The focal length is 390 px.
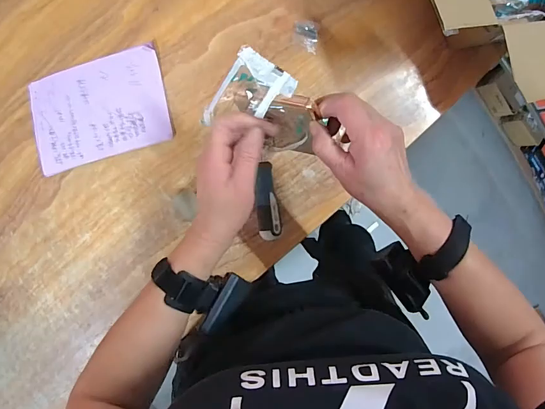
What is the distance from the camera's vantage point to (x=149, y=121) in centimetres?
47.2

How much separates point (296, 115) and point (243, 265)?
0.23 meters

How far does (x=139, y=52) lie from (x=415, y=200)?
0.38 meters

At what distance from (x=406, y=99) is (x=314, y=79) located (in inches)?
5.21

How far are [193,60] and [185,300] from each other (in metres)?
0.30

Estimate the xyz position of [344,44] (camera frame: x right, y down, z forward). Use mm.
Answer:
(96, -215, 493)

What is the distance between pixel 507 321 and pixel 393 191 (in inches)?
6.31

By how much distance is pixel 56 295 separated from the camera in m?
0.48

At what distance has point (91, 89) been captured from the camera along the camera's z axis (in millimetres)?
459

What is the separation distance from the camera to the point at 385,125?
1.036ft

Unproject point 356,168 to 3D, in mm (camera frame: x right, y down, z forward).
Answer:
(69, -30, 318)

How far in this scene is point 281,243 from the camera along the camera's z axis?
50.3 centimetres

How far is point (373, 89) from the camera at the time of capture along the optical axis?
504 mm

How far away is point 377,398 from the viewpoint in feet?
0.69

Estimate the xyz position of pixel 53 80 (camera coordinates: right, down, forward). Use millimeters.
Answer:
(-295, -164, 449)

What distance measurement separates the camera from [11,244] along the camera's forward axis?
0.47 metres

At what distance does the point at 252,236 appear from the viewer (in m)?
0.49
